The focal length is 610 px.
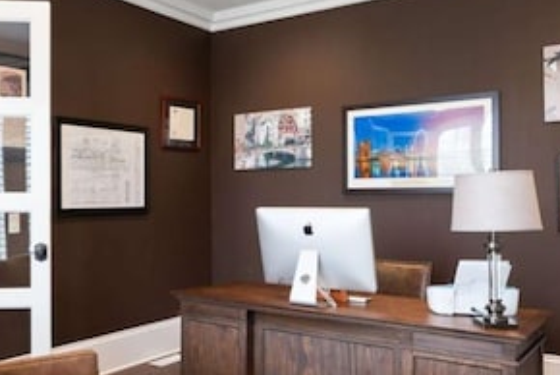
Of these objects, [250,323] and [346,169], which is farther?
[346,169]

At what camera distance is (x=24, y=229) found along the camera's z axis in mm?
3194

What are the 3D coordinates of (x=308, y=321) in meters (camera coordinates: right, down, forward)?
(0.12, 0.66, 3.12)

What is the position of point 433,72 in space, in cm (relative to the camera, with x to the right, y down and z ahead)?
(104, -82, 464)

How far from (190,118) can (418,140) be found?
1.85 m

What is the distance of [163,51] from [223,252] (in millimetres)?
1837

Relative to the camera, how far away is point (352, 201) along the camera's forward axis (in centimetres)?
491

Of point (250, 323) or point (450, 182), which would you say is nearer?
point (250, 323)

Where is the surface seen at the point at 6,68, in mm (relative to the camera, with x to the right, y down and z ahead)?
(-1522, -666, 3187)

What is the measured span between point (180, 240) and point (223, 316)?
1.92 meters

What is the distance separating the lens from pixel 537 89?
432cm

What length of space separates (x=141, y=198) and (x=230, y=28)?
178 centimetres

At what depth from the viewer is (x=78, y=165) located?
4.13 metres

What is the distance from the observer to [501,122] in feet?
14.5

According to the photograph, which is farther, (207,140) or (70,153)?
(207,140)

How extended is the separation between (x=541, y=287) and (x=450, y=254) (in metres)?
0.56

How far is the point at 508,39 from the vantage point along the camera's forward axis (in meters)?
4.40

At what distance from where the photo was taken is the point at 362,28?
488 cm

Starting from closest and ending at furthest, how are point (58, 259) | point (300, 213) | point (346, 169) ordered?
point (300, 213), point (58, 259), point (346, 169)

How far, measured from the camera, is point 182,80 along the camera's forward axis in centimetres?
518

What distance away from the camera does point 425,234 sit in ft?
15.2

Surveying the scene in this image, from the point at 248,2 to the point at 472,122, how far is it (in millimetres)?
2022

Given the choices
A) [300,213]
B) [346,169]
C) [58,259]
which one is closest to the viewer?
[300,213]
